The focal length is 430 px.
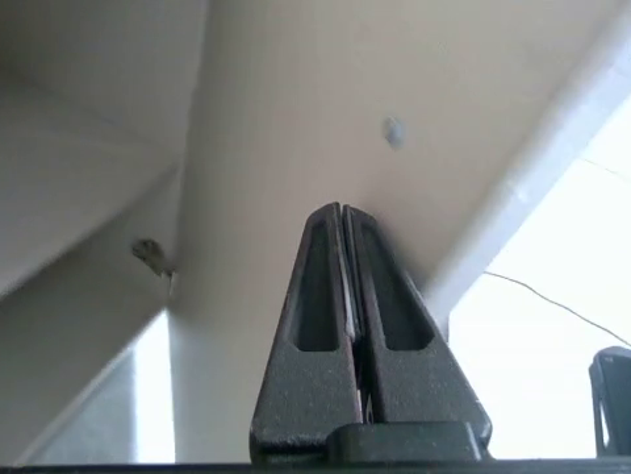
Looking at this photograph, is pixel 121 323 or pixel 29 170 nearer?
pixel 29 170

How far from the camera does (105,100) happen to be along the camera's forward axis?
1.526 ft

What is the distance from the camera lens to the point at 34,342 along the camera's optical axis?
20.81 inches

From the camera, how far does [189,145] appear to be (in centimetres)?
45.3

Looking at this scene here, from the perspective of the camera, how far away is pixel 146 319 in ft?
1.996

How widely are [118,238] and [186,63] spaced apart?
29.1cm

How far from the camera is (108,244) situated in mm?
602

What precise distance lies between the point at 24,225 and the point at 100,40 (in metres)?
0.208

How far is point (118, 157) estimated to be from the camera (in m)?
0.437

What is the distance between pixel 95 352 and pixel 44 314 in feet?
0.291

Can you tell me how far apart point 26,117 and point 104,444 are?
1.483ft

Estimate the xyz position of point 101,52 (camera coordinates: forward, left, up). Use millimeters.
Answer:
(430, 217, 187)

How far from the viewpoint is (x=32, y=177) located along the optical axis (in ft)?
1.150

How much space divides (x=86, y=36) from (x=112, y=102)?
0.219ft

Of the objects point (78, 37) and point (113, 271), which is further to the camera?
point (113, 271)

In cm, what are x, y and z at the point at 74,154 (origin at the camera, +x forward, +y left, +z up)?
(40.3, 22.9, 7.8)

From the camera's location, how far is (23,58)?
46.7 cm

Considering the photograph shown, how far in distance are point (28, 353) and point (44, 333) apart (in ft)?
0.102

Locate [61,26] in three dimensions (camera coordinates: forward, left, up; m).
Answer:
(0.429, 0.258, 0.213)

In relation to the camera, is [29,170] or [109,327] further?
[109,327]

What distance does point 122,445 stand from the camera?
62.1 cm
